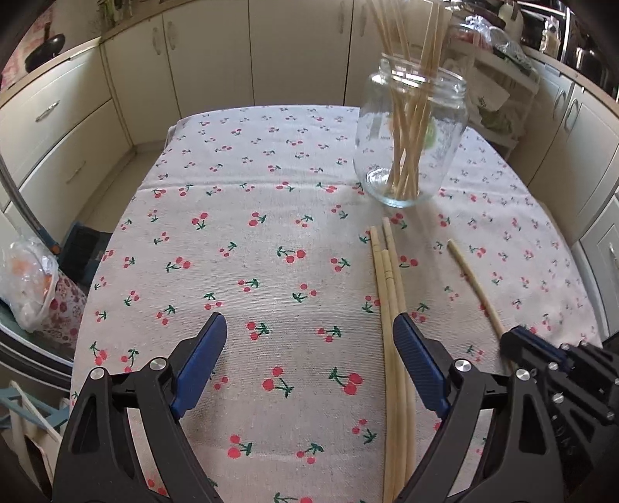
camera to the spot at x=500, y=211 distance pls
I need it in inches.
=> 7.9 in
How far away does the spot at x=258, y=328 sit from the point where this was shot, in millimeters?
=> 129 mm
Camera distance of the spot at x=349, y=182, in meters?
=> 0.211 m
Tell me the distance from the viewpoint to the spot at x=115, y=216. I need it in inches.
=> 30.0 in
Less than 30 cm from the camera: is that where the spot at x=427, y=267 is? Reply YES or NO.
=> YES
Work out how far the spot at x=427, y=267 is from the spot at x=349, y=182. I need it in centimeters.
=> 10.4 cm
